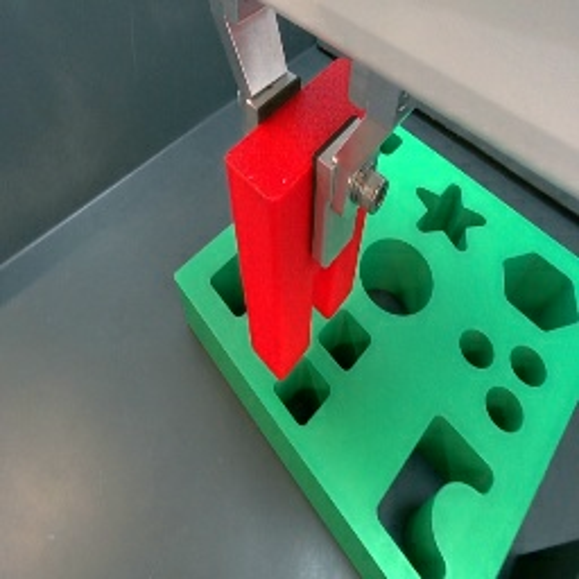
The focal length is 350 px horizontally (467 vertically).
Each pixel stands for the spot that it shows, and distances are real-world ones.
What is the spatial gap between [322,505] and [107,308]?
0.212 metres

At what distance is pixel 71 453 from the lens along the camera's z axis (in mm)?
245

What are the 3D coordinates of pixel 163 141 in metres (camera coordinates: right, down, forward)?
(-0.131, -0.122, 0.385)

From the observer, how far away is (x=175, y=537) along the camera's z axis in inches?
8.78

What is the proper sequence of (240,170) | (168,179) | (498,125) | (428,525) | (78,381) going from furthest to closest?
(168,179), (78,381), (428,525), (240,170), (498,125)

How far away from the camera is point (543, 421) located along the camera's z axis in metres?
0.207

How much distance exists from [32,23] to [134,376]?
213 millimetres

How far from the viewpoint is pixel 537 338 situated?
9.11 inches

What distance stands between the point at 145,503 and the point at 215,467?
48mm

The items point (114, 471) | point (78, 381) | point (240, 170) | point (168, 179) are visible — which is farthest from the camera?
point (168, 179)

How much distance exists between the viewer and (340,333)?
0.844ft

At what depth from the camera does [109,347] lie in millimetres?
282

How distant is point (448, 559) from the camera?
17.6cm

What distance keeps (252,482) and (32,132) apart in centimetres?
27.9

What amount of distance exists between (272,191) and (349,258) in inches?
3.00

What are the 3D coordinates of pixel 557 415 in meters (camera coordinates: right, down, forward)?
(0.164, 0.056, 0.209)

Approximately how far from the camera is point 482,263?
0.259m

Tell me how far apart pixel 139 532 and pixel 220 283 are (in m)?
0.135

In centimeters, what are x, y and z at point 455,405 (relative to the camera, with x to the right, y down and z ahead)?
(10.4, 5.3, 21.1)

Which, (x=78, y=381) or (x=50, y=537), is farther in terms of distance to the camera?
(x=78, y=381)

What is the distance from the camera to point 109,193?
359 mm

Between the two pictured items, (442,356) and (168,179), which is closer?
(442,356)

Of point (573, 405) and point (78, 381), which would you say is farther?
point (78, 381)
